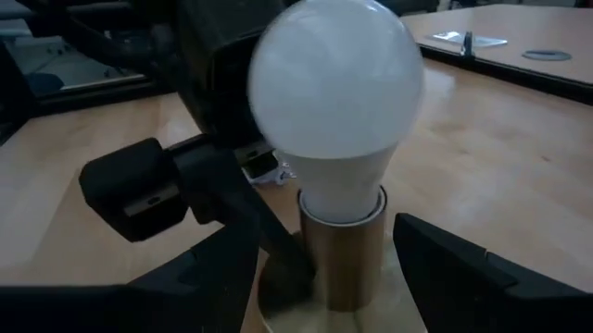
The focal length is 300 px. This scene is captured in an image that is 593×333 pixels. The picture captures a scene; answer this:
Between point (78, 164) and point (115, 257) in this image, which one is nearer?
point (115, 257)

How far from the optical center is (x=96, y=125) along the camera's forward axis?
435 mm

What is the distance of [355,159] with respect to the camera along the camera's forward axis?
0.10 meters

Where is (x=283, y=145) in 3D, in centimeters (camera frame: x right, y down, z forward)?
(-0.4, -0.7, 10.1)

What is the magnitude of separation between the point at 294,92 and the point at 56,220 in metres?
0.28

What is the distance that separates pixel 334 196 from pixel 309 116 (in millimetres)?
38

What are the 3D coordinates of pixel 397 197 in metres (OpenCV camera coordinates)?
(0.083, 0.024, 0.250)

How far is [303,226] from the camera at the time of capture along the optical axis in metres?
0.15

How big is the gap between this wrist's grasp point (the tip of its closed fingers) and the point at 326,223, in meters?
0.03

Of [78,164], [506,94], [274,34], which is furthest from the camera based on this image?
[506,94]

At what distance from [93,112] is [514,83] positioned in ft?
2.14

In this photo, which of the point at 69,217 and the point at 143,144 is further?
the point at 69,217

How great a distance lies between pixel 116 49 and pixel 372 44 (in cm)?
17.9

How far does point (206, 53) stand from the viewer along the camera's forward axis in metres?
0.14

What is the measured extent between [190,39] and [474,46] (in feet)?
2.05

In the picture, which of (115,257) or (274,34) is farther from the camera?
(115,257)

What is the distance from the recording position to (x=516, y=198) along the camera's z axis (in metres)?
0.23

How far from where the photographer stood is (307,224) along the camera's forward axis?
14.1cm

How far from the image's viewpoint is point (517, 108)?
37.8 centimetres

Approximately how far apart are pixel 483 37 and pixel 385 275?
0.69 m

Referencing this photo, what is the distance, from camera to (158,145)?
164 mm

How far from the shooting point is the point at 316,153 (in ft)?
0.32

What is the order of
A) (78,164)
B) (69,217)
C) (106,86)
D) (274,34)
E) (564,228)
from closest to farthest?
(274,34) → (564,228) → (69,217) → (78,164) → (106,86)

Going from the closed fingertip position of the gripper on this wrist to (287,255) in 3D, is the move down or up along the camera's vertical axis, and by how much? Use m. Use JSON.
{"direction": "down", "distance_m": 0.025}

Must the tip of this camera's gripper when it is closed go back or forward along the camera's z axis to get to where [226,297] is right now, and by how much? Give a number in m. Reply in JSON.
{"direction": "back", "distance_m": 0.040}

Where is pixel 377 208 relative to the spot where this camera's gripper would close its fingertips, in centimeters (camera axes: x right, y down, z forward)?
(2.6, 0.0, 2.7)

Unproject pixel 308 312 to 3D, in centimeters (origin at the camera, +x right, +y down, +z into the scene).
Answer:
(0.6, 8.4, 17.4)
